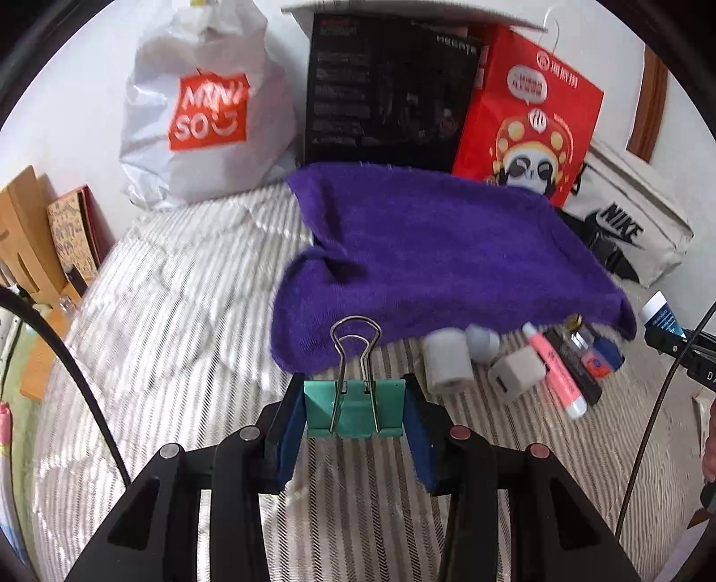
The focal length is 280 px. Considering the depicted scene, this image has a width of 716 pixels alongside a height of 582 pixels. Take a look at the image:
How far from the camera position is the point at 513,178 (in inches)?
12.57

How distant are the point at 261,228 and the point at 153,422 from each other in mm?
202

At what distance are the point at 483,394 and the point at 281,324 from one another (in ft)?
0.449

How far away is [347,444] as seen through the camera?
0.451 ft

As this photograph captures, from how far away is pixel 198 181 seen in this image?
0.252m

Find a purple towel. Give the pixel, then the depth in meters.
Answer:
(430, 251), 0.244 meters

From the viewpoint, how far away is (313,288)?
0.156 meters

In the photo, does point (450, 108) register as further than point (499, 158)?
No

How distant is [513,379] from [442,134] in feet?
1.032

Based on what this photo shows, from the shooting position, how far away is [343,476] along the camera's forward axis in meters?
0.126

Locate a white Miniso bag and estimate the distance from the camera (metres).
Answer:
(202, 117), 0.187 metres

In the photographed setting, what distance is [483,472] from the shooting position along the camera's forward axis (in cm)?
5.8

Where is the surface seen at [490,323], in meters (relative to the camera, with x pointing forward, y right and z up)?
(0.184, 0.100, -0.010)

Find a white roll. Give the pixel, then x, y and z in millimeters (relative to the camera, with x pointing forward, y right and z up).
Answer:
(448, 363), at (150, 55, -30)

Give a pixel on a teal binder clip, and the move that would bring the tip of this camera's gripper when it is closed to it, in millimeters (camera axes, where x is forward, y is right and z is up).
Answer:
(358, 417), offset (-23, 2, -9)

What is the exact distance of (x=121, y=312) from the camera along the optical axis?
0.174m

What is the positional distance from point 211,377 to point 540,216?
0.432 meters

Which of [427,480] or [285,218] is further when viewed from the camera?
[285,218]

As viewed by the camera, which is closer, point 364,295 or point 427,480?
point 427,480

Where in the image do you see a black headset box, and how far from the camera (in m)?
(385,90), 0.249 m

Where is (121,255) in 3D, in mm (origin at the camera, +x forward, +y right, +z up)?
(217, -255, 60)

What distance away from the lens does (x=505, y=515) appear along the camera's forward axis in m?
0.108
